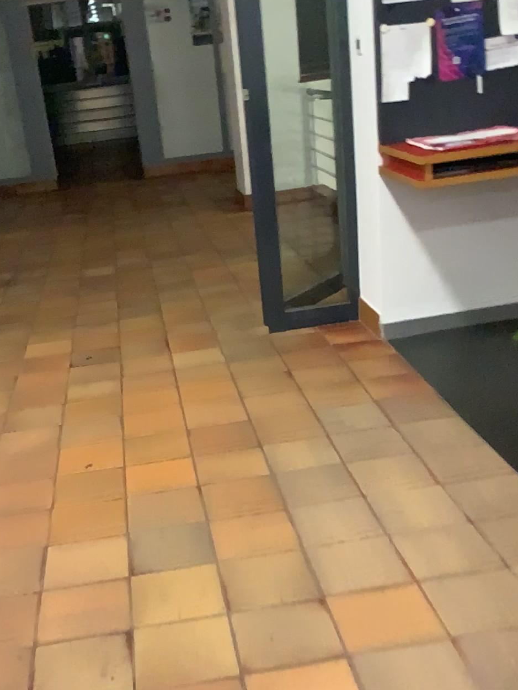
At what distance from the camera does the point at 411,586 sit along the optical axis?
7.52ft

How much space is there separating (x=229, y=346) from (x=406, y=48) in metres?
1.55

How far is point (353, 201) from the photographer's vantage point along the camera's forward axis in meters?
4.32

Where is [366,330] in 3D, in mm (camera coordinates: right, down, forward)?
(523, -72, 4356)

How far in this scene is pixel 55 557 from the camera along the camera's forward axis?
101 inches

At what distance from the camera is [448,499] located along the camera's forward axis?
2712mm

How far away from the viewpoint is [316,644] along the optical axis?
2.09 metres

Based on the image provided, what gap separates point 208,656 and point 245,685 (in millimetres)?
147

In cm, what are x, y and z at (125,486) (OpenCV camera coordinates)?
(-46, 49, 297)

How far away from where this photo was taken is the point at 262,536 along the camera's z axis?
2.60 metres

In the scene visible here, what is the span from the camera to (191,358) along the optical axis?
13.7ft

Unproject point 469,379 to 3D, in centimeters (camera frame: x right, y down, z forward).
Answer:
(85, 14, 362)

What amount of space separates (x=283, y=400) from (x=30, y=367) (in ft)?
4.53

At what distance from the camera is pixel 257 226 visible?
14.0ft

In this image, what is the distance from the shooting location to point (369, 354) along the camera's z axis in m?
4.02
